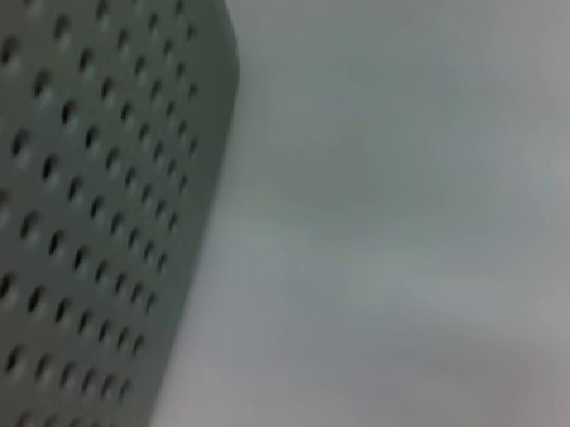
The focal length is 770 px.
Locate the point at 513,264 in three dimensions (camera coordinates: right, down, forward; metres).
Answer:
(0.062, 0.014, 0.211)

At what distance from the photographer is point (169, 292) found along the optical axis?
0.639 ft

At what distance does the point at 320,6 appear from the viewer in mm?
245

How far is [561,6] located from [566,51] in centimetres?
1.5

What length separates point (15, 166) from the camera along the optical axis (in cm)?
11.8

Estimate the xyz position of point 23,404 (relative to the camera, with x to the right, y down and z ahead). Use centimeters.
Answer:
(-4.5, 3.3, 13.4)

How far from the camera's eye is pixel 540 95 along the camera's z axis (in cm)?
22.5

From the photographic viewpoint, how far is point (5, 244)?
0.120 m

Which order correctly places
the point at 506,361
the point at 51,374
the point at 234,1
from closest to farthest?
the point at 51,374
the point at 506,361
the point at 234,1

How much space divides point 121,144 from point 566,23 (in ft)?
0.480

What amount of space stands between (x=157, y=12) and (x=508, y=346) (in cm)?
12.3

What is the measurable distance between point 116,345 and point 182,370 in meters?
0.052

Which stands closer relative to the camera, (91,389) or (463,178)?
(91,389)

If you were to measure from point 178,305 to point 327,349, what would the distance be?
0.139ft

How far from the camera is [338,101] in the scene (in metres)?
0.234

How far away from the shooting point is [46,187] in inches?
5.02

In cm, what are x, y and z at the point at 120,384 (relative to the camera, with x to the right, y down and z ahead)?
(-3.7, 3.8, 17.3)

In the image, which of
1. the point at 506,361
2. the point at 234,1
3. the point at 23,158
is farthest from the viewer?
the point at 234,1

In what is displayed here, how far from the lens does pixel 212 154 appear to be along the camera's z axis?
0.212 metres

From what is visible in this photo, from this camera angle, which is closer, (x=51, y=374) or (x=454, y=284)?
(x=51, y=374)

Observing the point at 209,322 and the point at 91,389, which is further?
the point at 209,322

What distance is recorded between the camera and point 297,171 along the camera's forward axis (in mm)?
229

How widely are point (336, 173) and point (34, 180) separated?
118mm
